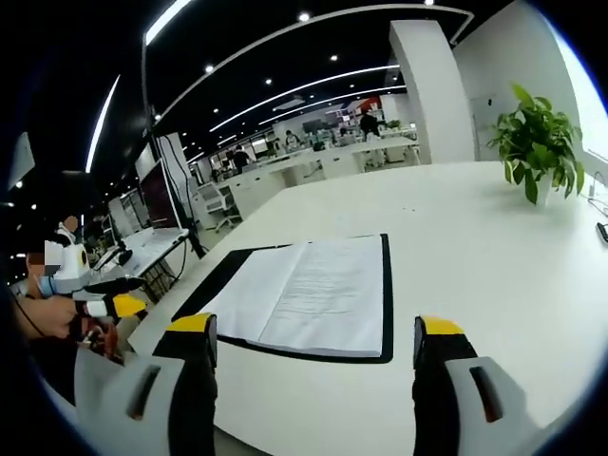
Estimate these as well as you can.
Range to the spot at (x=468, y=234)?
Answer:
35.4 cm
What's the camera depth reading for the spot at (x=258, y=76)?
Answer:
323.2 cm
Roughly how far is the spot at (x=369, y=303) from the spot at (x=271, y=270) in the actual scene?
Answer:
25.3 cm
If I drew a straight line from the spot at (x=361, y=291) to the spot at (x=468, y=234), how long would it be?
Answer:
29.1 cm
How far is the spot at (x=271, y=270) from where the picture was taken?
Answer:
46.1 cm
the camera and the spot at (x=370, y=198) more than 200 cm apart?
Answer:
No
